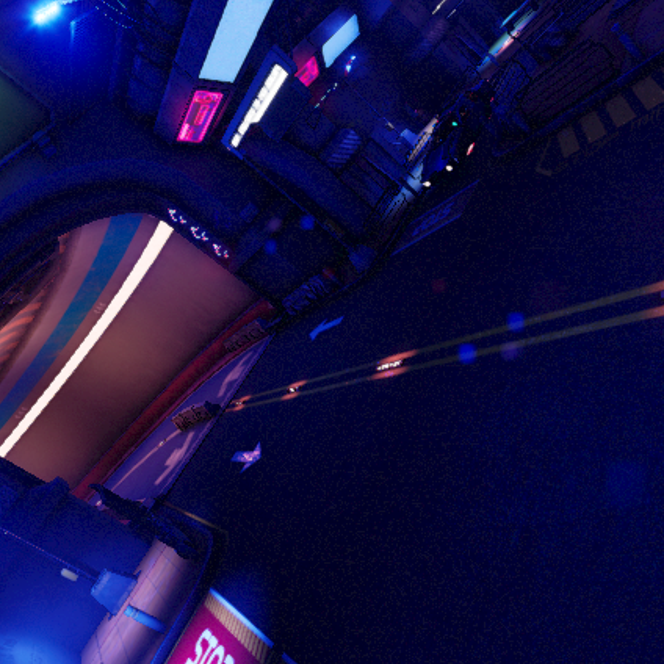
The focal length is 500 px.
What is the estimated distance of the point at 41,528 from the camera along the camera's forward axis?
18154 millimetres

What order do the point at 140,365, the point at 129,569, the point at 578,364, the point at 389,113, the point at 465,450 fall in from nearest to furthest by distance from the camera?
the point at 578,364
the point at 465,450
the point at 129,569
the point at 389,113
the point at 140,365

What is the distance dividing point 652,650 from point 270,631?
7.02 meters

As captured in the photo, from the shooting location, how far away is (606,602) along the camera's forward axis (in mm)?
4941

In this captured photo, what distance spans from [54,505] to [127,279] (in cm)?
2078

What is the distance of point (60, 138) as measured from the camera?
20795 mm

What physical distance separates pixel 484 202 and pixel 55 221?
18.8 meters

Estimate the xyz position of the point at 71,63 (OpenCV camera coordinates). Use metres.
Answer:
(-8.88, -9.29, 17.14)

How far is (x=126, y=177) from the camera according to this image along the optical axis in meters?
23.6

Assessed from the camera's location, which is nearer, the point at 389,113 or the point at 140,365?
the point at 389,113

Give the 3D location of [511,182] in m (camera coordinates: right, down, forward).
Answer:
(5.15, -4.30, 13.53)

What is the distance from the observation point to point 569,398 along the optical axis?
22.5 ft

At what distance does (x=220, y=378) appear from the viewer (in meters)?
33.0

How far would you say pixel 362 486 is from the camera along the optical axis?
10.1m

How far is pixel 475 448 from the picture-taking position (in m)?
7.94

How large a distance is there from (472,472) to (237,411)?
16636 mm

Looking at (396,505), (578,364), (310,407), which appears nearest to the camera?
(578,364)

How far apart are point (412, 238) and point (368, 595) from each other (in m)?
12.6

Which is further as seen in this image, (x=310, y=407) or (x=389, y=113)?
(x=389, y=113)

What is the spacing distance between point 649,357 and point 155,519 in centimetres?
1560

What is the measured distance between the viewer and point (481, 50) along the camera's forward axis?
30310mm

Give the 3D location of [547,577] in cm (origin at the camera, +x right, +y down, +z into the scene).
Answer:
(239, 266, 563)

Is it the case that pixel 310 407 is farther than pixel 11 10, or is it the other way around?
pixel 11 10
